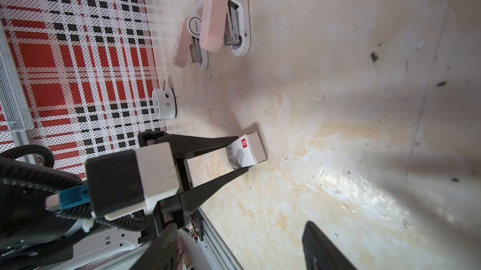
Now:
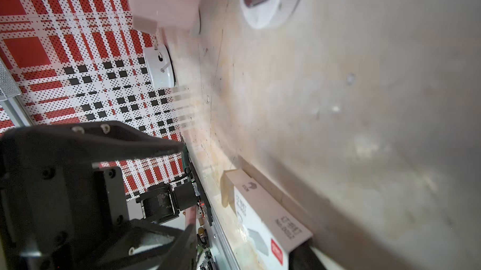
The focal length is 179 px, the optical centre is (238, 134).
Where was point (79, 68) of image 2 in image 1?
[89, 109]
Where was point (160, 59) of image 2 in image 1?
[167, 96]
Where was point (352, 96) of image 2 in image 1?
[265, 69]
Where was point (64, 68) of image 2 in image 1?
[76, 108]
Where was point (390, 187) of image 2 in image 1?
[277, 90]
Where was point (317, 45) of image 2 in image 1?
[256, 58]
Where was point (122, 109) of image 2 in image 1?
[120, 144]
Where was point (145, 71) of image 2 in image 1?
[145, 112]
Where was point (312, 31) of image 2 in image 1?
[254, 54]
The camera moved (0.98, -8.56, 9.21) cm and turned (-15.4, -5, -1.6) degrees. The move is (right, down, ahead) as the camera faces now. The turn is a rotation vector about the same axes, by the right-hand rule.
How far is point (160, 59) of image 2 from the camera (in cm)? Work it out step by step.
Match in image 1: (167, 96)
Lens distortion: small, but non-square pixels can throw off triangulation
Depth ~ 36.7 cm
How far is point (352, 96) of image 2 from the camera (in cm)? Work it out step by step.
Match in image 1: (265, 69)
Lens distortion: small
Without the rotation = (265, 69) rotated by (15.4, 5, 1.6) degrees = (290, 6)
Shift in y = 6 - 96 = -90 px
Pixels from centre = 6 - 134 = -128 px
Depth = (focal length * move down - pixels from centre * move ahead) / shift = (179 * (-8.56) - (-128) * 9.21) / (-90) = (-1532.24 - (-1178.88)) / (-90) = -353.36 / (-90) = 3.9 cm
